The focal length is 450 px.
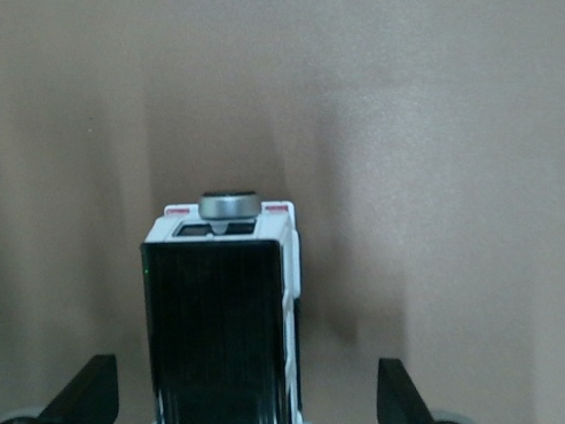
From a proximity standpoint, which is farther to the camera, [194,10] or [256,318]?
[194,10]

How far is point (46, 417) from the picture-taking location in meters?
0.11

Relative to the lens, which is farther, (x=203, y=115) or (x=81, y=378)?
(x=203, y=115)

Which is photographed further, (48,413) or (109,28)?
(109,28)

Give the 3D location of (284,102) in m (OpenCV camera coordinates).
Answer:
(0.001, -0.043, 0.176)

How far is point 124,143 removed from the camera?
18.0 cm

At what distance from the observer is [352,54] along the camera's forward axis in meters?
0.17

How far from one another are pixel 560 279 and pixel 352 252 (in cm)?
8.7

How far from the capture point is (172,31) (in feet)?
0.57

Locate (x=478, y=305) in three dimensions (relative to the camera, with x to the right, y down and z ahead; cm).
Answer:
(8.2, 3.9, 18.5)

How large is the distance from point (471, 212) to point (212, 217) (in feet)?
0.35

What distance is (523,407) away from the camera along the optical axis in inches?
7.53

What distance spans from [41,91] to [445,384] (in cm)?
20.9

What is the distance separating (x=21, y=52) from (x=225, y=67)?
0.272ft

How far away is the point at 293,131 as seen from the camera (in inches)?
6.97

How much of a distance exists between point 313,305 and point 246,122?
81mm

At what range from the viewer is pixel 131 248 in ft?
0.61

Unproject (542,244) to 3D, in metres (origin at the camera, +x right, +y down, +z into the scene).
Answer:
(0.106, 0.013, 0.181)

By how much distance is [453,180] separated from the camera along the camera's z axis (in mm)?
178

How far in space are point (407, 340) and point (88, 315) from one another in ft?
0.45

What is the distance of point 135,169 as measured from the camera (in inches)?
7.15
